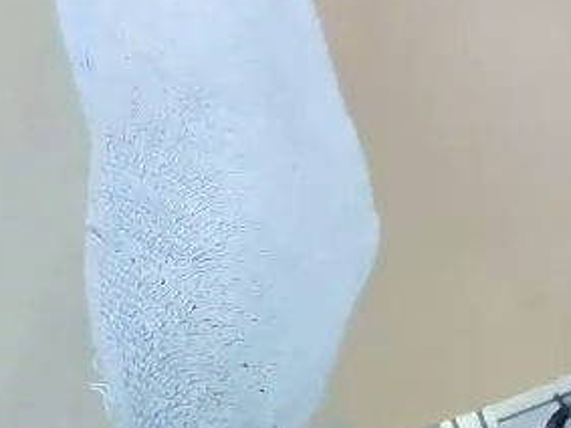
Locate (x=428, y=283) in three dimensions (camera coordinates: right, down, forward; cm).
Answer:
(11.6, 5.4, 57.9)

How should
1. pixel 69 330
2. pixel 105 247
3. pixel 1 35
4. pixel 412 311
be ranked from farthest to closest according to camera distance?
pixel 69 330 → pixel 1 35 → pixel 412 311 → pixel 105 247

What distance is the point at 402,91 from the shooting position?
1.781 ft

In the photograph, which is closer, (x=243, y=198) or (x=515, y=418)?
(x=243, y=198)

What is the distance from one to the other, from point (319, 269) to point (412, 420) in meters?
0.49

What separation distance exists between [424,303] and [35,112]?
45.22 inches

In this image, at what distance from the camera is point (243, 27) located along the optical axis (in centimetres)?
17.6

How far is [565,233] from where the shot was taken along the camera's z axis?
1.801 feet

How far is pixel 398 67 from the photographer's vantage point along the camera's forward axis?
21.19 inches

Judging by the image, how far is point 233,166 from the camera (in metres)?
0.16

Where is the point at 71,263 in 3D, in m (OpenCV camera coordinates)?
(-0.472, 0.107, 1.569)

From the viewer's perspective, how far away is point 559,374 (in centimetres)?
57.8

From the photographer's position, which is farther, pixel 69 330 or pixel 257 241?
pixel 69 330

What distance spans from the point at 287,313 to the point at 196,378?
0.082ft

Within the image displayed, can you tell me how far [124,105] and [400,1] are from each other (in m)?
0.40

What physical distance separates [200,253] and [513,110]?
1.438 ft

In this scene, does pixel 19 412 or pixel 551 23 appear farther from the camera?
pixel 19 412

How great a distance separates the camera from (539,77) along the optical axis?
522 mm

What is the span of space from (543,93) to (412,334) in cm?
21.8

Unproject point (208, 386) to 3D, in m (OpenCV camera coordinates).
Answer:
(-0.014, 0.032, 0.134)

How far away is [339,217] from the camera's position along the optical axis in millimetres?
168

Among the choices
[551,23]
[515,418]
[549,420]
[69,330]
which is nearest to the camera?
[551,23]

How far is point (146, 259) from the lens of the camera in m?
0.15
